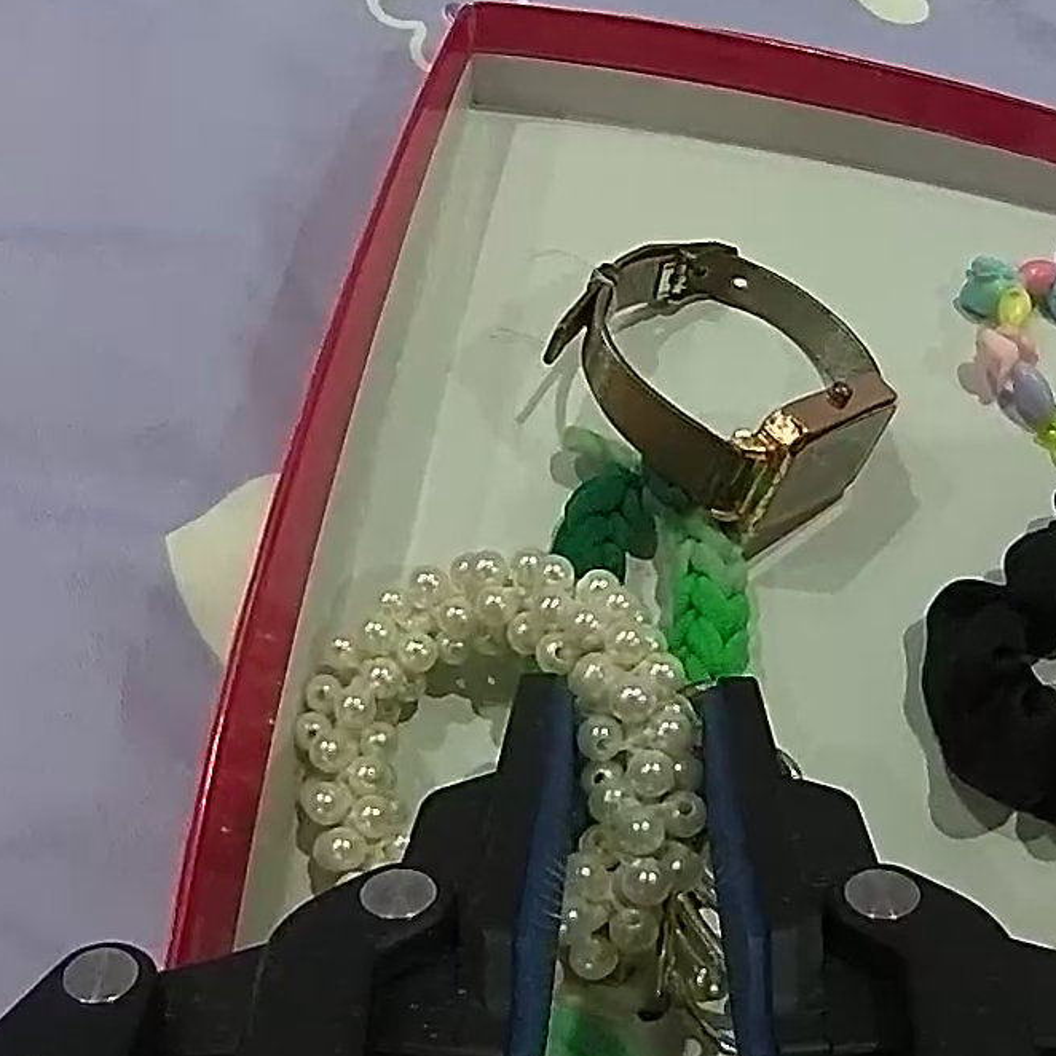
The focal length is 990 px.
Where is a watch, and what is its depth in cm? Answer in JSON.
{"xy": [780, 469], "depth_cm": 15.0}
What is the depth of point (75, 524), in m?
0.143
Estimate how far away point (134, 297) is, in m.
0.169
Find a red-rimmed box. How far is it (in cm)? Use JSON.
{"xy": [772, 102], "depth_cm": 22.2}
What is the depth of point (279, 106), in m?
0.201
